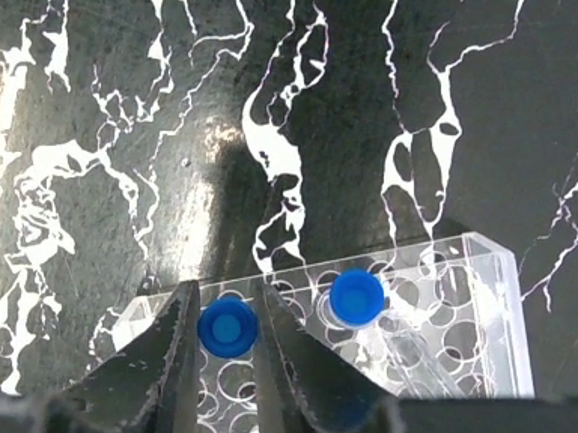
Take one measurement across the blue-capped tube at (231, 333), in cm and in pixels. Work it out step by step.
Physical span ≈ 1.3 cm
Endpoints: (214, 299), (242, 355)
Span in pixels = √((242 - 214)² + (355 - 299)²) = 63 px
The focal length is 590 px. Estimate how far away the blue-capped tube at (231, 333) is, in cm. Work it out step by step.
Distance from the camera = focal length × physical span / span in pixels = 590 × 1.3 / 63 = 12.2 cm
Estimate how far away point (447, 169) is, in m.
0.216
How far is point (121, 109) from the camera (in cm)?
22.0
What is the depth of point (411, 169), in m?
0.217
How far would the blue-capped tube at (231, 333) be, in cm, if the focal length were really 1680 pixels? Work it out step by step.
Distance from the camera = focal length × physical span / span in pixels = 1680 × 1.3 / 63 = 34.7 cm
